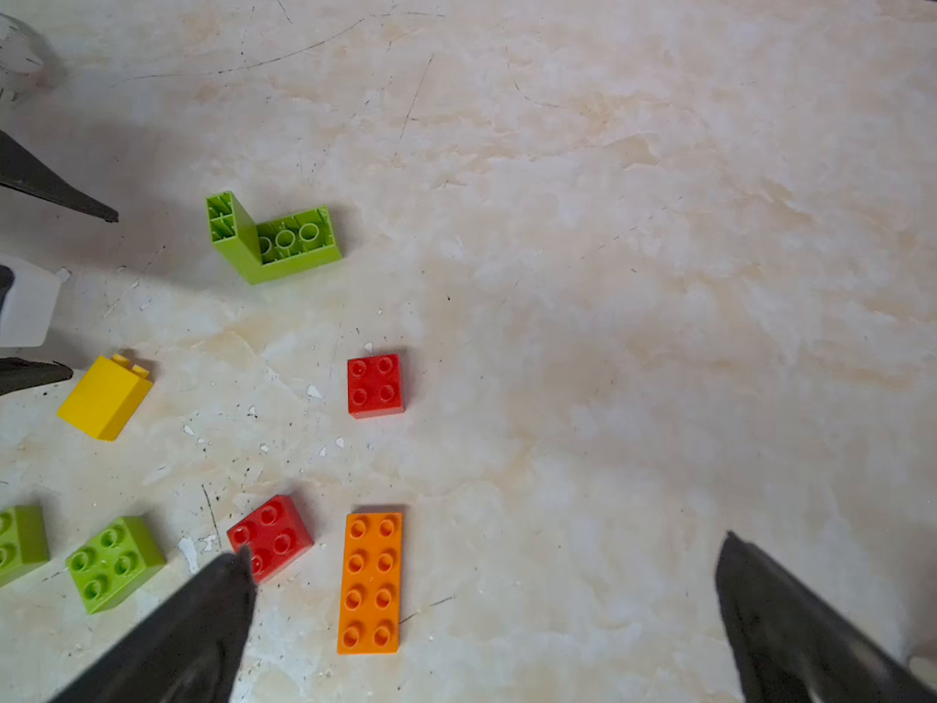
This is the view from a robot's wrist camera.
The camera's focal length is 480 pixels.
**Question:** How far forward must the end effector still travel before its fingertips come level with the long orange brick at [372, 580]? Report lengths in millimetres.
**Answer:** 111 millimetres or so.

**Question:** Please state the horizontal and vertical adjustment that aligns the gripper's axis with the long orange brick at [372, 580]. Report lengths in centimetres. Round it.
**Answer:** It's 6 centimetres left and 16 centimetres down in the gripper's frame.

